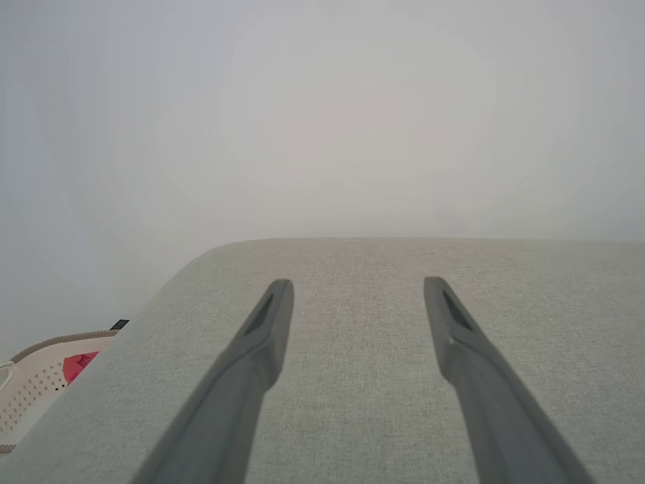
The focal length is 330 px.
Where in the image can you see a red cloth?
(79,366)

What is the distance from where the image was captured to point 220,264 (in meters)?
0.486

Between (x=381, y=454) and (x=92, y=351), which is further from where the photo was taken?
(x=92, y=351)

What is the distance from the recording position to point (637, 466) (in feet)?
0.589

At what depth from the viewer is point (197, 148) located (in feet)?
2.278

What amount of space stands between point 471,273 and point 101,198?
79.6 cm

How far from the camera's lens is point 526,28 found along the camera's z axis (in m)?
0.492

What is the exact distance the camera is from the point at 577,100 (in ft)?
1.745

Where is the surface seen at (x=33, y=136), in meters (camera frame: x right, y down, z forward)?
(-0.588, -0.215, 0.715)

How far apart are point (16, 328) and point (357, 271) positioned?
2.361 ft

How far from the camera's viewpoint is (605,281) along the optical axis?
0.331 meters

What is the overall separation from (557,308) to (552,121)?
1.421 ft

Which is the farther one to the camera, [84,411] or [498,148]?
[498,148]

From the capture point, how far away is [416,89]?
570 millimetres

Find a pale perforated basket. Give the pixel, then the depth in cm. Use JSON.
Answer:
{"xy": [7, 396], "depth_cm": 64.7}

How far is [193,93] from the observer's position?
639mm

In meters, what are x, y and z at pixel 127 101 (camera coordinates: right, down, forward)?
(-0.373, -0.270, 0.667)

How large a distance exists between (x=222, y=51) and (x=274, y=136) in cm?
16.7
